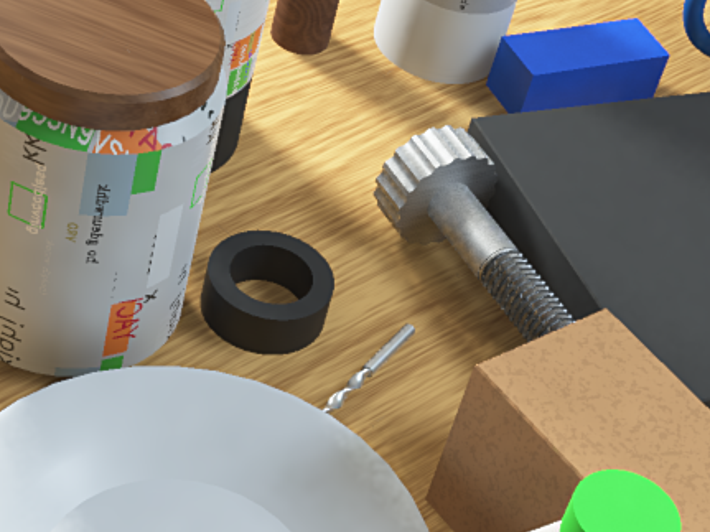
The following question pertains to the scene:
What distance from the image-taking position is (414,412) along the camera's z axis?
69.3cm

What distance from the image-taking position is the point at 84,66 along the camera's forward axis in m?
0.590

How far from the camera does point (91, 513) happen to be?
62.3 cm

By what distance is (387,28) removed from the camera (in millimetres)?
846

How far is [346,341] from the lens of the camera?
28.05 inches

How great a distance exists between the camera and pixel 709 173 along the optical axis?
30.63 inches

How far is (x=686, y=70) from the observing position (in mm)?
899

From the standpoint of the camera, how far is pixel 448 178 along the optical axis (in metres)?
0.738

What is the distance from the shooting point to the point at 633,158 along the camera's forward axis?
2.540 feet
